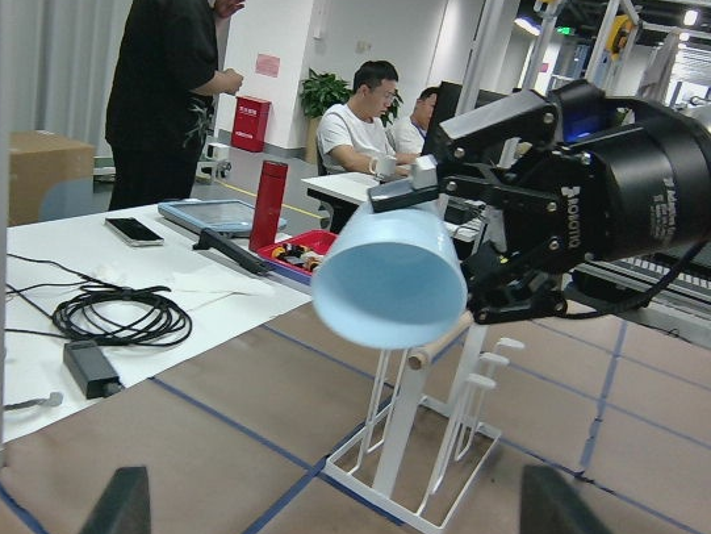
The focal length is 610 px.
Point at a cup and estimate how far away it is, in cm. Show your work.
Pixel: (388, 286)
Opposite edges: (313, 276), (461, 276)
Apparent span = 461 - 313 = 148 px
True span ~ 8.9 cm
Distance = focal length * true span / apparent span = 610 * 8.9 / 148 = 36.7 cm
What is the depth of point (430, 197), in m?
0.38
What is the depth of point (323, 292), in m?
0.38
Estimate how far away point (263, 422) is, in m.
0.71
